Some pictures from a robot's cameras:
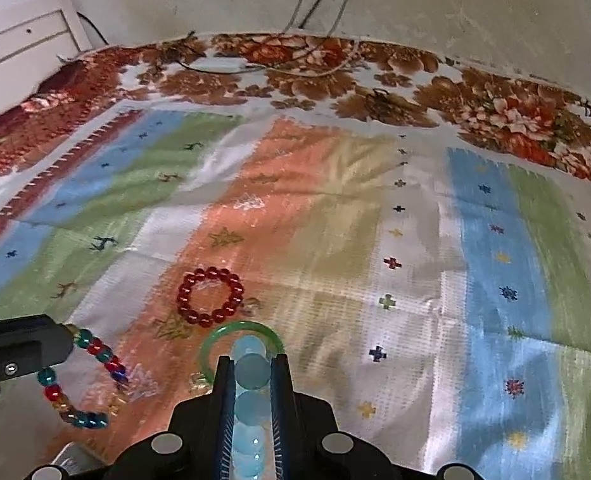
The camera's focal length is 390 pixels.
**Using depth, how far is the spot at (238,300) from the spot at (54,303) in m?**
0.202 m

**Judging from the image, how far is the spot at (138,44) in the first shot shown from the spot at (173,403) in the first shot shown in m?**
1.122 m

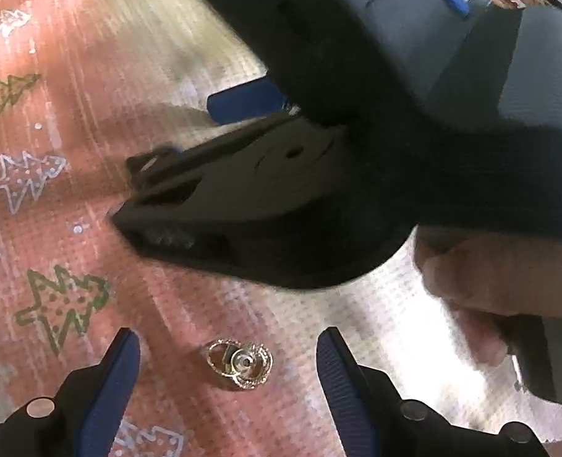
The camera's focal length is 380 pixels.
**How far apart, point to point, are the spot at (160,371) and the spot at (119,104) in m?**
0.136 m

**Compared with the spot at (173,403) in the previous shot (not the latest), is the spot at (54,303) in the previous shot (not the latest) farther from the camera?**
yes

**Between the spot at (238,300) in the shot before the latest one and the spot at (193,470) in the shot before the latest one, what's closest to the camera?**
the spot at (193,470) in the shot before the latest one

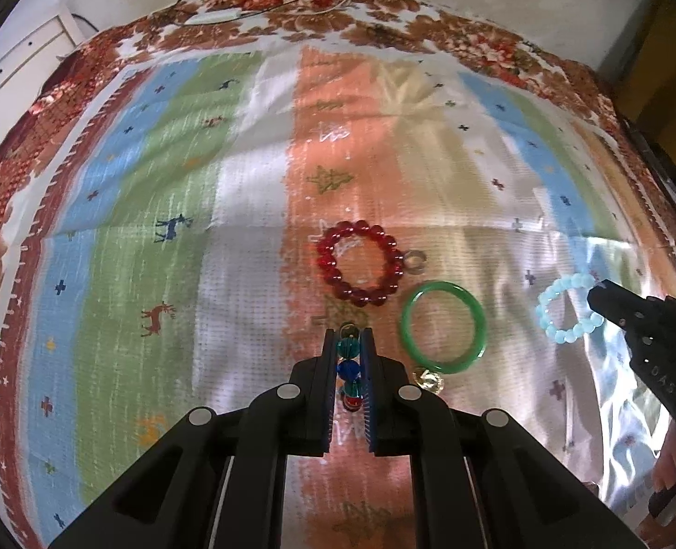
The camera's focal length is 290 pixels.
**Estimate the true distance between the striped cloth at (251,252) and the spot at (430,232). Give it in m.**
0.153 m

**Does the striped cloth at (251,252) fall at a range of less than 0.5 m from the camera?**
yes

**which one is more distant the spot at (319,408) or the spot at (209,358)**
the spot at (209,358)

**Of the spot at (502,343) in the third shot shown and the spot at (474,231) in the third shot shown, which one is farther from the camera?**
the spot at (474,231) in the third shot shown

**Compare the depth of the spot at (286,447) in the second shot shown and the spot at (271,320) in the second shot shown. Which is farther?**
the spot at (271,320) in the second shot shown

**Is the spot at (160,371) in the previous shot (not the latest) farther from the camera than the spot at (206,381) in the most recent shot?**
no

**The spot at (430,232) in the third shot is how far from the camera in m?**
0.240 m

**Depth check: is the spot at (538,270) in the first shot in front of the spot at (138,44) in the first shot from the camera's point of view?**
yes

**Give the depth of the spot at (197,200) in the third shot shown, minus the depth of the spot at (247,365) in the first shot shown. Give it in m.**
0.116 m

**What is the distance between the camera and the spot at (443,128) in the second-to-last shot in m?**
0.045 m

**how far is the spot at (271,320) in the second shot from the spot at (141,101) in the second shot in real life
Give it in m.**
0.130 m

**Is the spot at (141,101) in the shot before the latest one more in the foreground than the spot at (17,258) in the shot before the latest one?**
no

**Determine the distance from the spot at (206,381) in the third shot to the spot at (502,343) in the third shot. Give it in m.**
0.226 m

